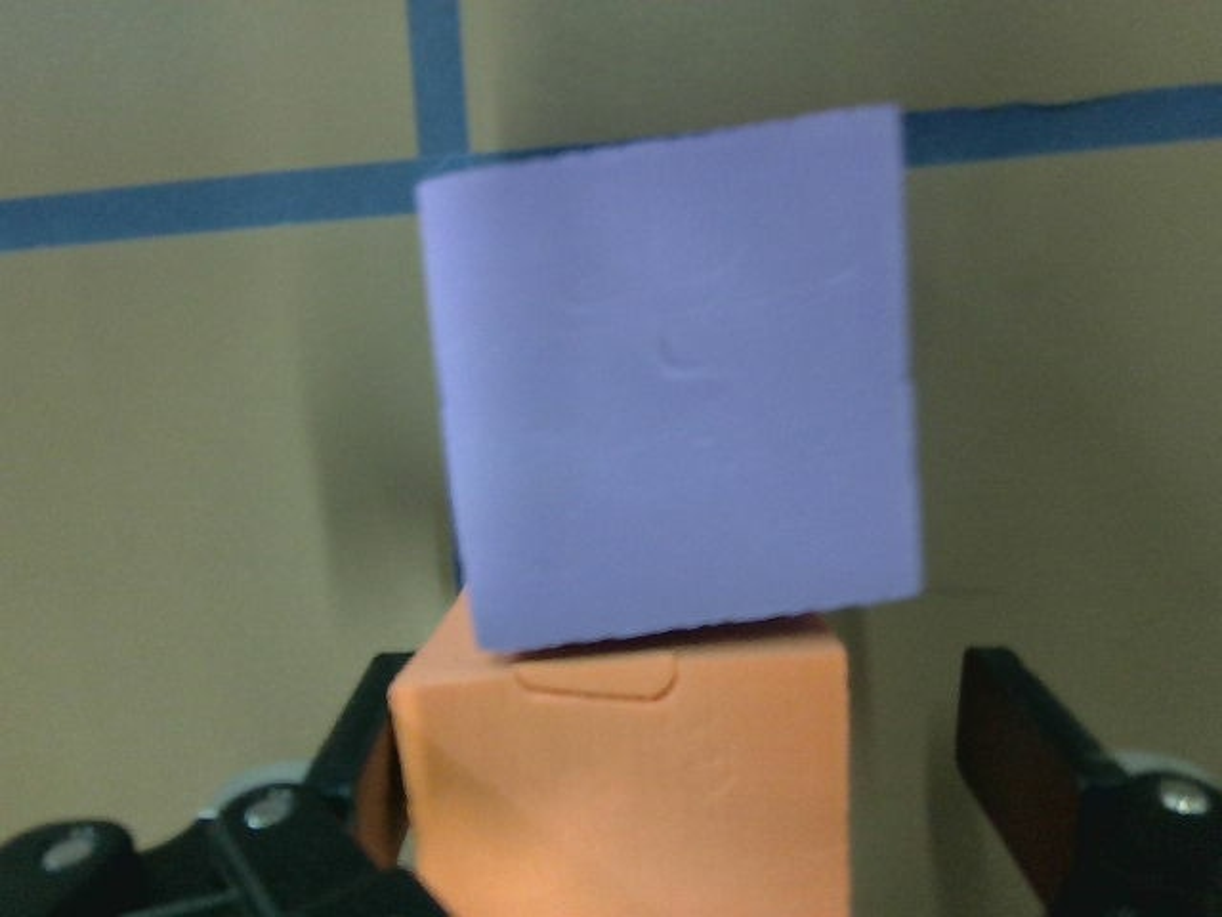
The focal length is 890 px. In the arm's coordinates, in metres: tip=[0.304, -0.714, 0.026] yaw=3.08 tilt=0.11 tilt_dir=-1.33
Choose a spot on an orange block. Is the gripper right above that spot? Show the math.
Orange block: pixel (631, 784)
Going straight down, the gripper lands at: (690, 672)
Error right in the image ≈ -0.008 m
Error up in the image ≈ 0.000 m
Image right, in the arm's axes = (cos(yaw), sin(yaw)) = (cos(3.08), sin(3.08)) = (-0.998, 0.062)
Image up, in the arm's axes = (-sin(yaw), cos(yaw)) = (-0.062, -0.998)
Move = error right * image right + error up * image up = -0.008 * (-0.998, 0.062) + 0.000 * (-0.062, -0.998) = (0.008, 0.000) m
Target = tip + move = (0.304, -0.714) + (0.008, 0.000) = (0.312, -0.714) m
Distance to move = sqrt(0.008^2 + 0.000^2) = 0.008 m
Lined up (within 0.02 m)? 0.008 < 0.02, so yes
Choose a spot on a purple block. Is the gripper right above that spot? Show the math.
Purple block: pixel (669, 373)
Going straight down, the gripper lands at: (690, 672)
Error right in the image ≈ -0.002 m
Error up in the image ≈ 0.054 m
Image right, in the arm's axes = (cos(yaw), sin(yaw)) = (cos(3.08), sin(3.08)) = (-0.998, 0.062)
Image up, in the arm's axes = (-sin(yaw), cos(yaw)) = (-0.062, -0.998)
Move = error right * image right + error up * image up = -0.002 * (-0.998, 0.062) + 0.054 * (-0.062, -0.998) = (-0.001, -0.054) m
Target = tip + move = (0.304, -0.714) + (-0.001, -0.054) = (0.303, -0.768) m
Distance to move = sqrt((-0.001)^2 + (-0.054)^2) = 0.054 m
Lined up (within 0.02 m)? 0.054 >= 0.02, so no
